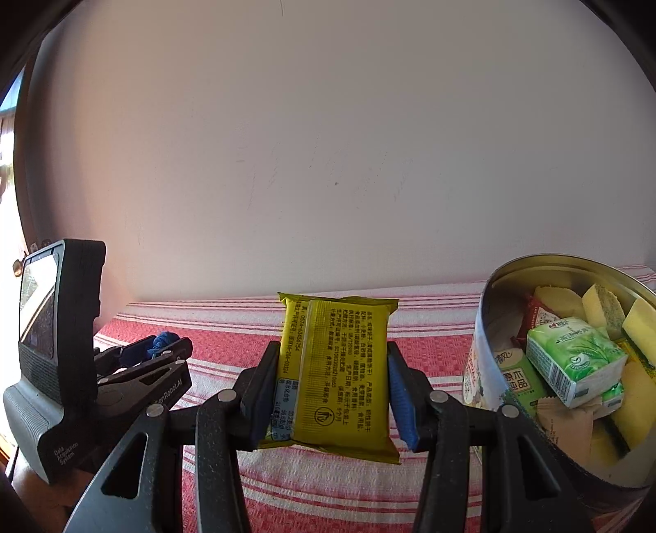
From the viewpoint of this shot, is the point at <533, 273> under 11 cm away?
Nope.

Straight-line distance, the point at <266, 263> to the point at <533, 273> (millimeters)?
349 mm.

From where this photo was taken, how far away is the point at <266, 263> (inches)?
14.4 in.

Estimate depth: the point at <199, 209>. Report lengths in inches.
13.6 in.

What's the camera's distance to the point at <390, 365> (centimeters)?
9.6 cm.

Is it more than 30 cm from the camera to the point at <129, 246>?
Yep.

